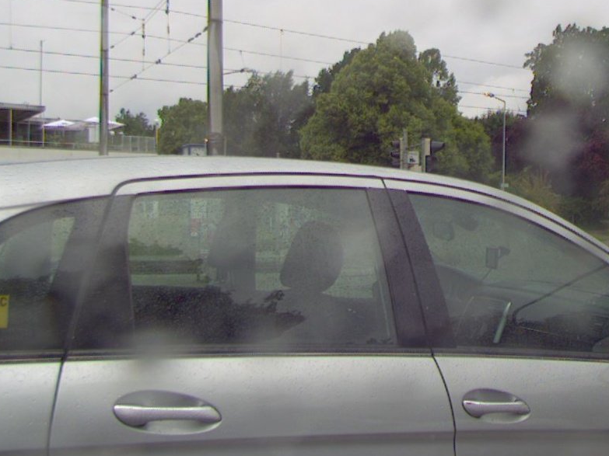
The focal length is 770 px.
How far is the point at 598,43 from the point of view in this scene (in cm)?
7373

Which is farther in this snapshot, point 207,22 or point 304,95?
point 304,95

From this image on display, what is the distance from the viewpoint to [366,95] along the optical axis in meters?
63.3

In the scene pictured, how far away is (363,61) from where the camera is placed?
65183 mm

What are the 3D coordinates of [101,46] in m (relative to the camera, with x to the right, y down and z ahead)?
(-7.53, -6.57, 29.43)

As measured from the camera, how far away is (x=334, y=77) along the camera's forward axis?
65184 mm

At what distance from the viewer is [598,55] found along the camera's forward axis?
2924 inches

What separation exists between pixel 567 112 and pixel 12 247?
58.1 m

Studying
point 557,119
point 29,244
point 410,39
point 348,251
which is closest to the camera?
point 29,244

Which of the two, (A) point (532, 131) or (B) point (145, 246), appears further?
(A) point (532, 131)

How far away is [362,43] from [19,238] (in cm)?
6515

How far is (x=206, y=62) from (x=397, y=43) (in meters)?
49.7

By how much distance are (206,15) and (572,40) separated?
221ft

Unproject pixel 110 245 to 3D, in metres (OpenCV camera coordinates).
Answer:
(-0.48, 0.04, 1.98)

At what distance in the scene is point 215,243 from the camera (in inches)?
79.5

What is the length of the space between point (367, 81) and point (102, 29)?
36.8 metres

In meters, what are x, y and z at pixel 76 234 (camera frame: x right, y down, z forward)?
(-0.52, 0.01, 1.85)

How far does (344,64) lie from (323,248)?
64375 mm

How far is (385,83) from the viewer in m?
64.0

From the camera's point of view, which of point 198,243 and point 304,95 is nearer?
point 198,243

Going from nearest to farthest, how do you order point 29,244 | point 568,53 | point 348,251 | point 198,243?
1. point 29,244
2. point 198,243
3. point 348,251
4. point 568,53

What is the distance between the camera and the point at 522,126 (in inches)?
2163

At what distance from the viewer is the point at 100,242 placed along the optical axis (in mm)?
1872
